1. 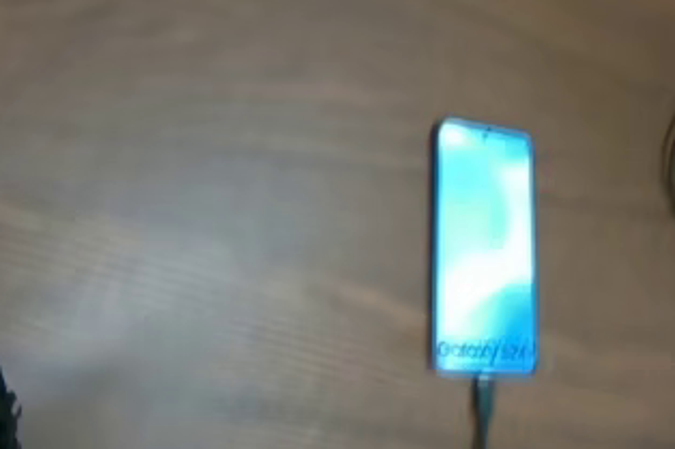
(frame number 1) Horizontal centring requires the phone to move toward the left.
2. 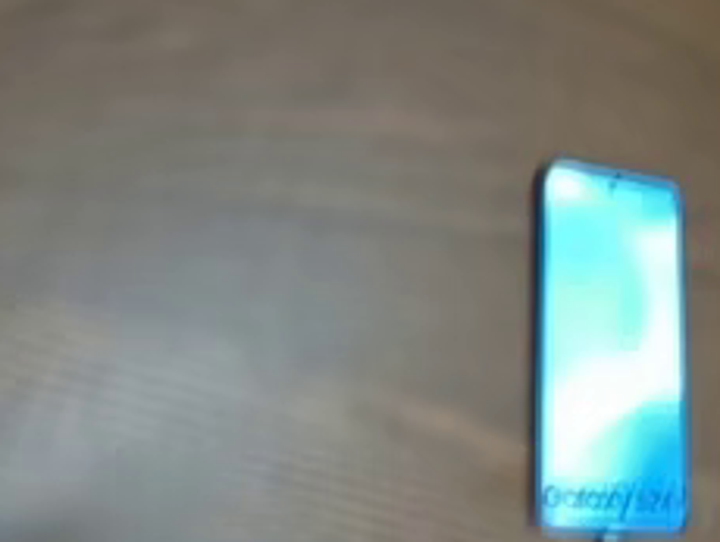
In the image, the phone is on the right.
